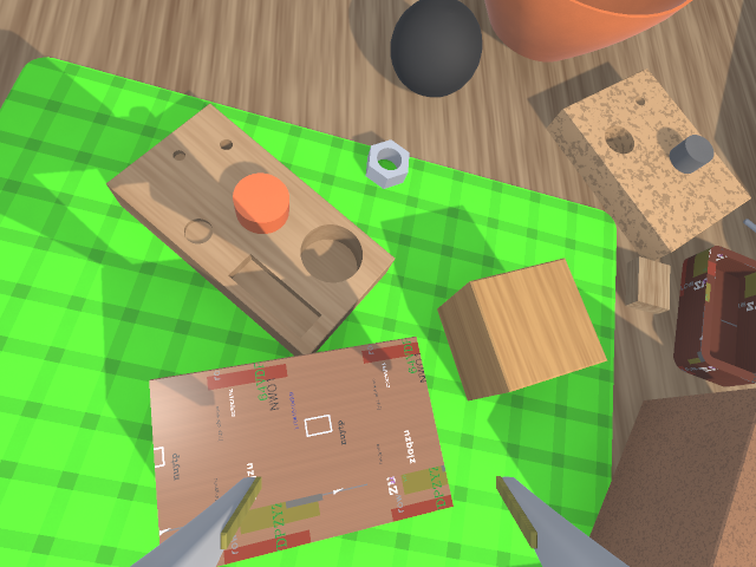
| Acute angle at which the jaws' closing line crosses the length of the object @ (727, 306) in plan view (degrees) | 72 |
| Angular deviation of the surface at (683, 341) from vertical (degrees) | 0 |
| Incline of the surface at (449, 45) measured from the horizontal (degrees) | 39 |
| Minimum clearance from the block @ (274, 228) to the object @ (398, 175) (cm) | 4 |
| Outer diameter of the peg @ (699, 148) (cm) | 2 |
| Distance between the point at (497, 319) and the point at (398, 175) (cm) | 12 |
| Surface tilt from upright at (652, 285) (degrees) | 90 |
